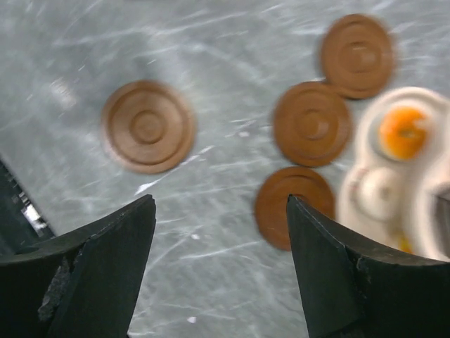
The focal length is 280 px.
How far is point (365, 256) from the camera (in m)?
0.070
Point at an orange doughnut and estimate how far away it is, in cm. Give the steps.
Location: (402, 132)
Endpoints: (389, 156), (416, 109)
Span in pixels = sqrt((416 - 389)**2 + (156 - 109)**2) = 54 px
Physical span ~ 6.6 cm
Distance from the camera = focal length * physical span / span in pixels = 280 * 6.6 / 54 = 34.2 cm
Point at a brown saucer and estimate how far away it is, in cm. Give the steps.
Location: (149, 121)
Endpoints: (134, 82), (165, 170)
Span in pixels = sqrt((165 - 134)**2 + (170 - 82)**2) = 93 px
Physical span ~ 11.1 cm
Distance from the camera = focal length * physical span / span in pixels = 280 * 11.1 / 93 = 33.4 cm
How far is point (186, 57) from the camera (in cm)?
34.0
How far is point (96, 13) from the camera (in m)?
0.323
